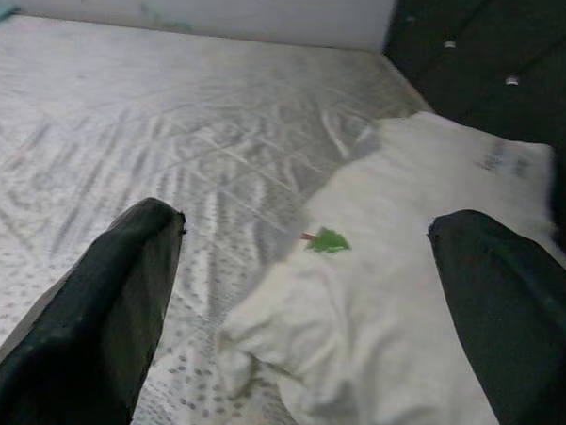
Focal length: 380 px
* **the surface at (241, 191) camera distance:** 650 millimetres.
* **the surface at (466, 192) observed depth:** 442 millimetres.
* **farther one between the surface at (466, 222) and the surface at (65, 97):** The surface at (65, 97).
